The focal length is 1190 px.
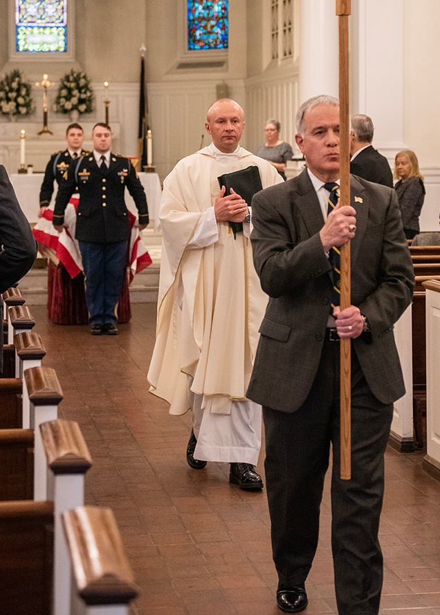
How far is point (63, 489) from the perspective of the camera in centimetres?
232

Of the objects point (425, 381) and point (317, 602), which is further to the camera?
point (425, 381)

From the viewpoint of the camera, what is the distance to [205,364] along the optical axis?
5.62m

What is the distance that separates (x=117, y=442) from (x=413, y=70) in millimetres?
7119

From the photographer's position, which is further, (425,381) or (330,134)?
(425,381)

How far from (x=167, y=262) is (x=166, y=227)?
0.26 metres

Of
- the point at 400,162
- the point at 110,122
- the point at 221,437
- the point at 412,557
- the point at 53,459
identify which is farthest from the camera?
the point at 110,122

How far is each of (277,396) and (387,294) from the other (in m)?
0.47

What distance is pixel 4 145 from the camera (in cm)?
1783

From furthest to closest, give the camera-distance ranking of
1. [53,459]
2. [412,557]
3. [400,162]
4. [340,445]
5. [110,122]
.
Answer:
[110,122] → [400,162] → [412,557] → [340,445] → [53,459]

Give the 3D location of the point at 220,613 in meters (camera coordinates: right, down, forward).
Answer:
(0.00, 1.02, 4.02)

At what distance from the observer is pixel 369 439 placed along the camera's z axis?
3.65 meters

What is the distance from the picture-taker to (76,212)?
416 inches

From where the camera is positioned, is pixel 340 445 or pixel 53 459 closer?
pixel 53 459

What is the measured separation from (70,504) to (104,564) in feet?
1.89

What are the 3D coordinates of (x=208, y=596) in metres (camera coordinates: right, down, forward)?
(-0.04, 1.00, 4.20)

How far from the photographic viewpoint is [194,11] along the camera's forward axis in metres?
18.1

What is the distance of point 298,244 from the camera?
12.2 feet

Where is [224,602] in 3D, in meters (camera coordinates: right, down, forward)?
(0.02, 1.01, 4.13)

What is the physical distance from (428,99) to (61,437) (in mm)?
10505

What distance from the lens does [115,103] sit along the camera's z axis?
18396 millimetres

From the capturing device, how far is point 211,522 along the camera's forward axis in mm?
5076

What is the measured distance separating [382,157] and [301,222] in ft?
8.25
